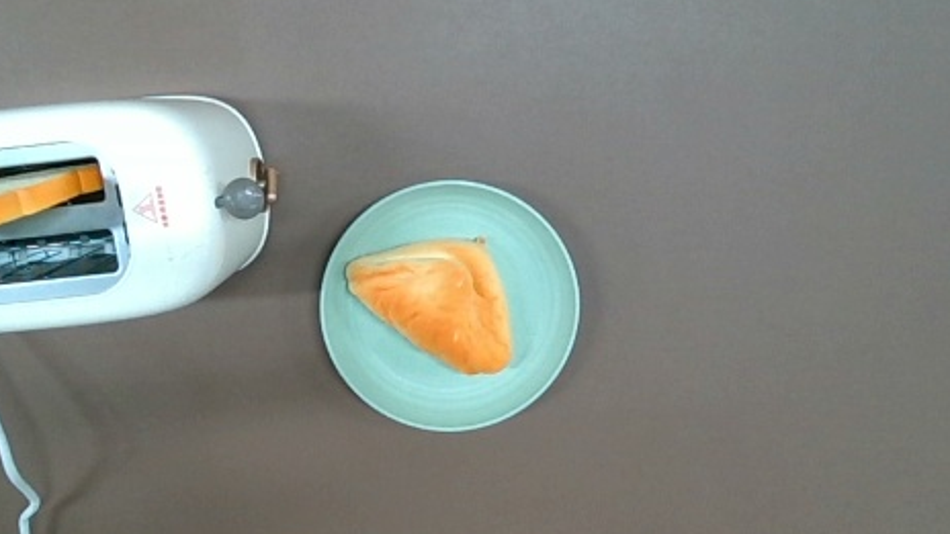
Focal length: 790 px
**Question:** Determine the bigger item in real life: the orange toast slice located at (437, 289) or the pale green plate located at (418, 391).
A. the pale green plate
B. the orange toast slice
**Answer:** A

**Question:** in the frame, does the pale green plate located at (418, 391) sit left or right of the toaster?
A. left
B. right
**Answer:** B

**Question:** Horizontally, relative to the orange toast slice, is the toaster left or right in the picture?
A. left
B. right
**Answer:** A

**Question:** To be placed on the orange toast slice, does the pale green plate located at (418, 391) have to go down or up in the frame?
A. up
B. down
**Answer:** A

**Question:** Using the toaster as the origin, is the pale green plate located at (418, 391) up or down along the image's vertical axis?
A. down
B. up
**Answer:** A

